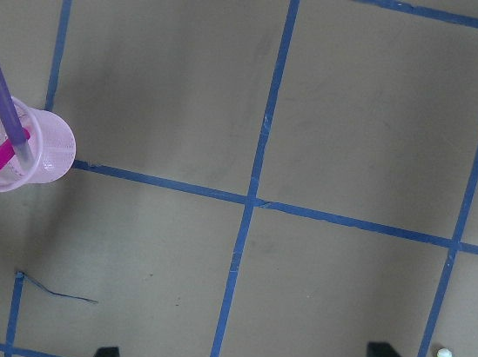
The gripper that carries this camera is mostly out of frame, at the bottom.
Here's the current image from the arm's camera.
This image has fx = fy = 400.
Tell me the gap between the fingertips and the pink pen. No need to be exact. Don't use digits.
thirty centimetres

